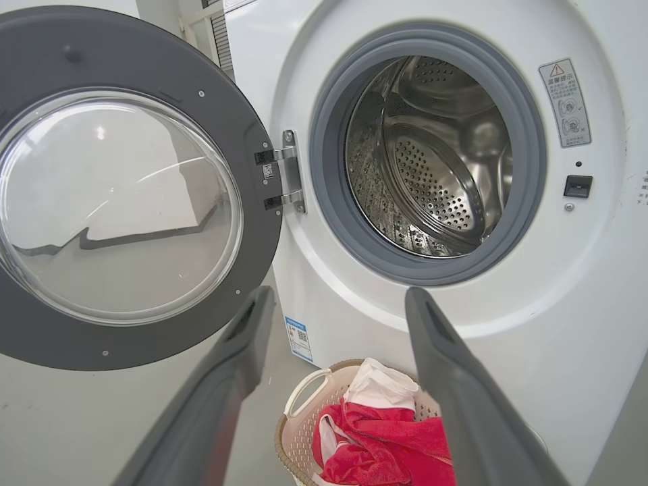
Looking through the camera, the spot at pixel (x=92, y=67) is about 15.2 in away.
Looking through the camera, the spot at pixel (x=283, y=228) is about 25.3 in away.
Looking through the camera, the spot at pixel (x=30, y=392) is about 31.5 in away.
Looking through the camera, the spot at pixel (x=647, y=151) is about 10.8 in away.
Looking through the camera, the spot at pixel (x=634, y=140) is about 10.9 in away.
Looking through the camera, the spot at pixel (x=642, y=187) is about 11.1 in away.
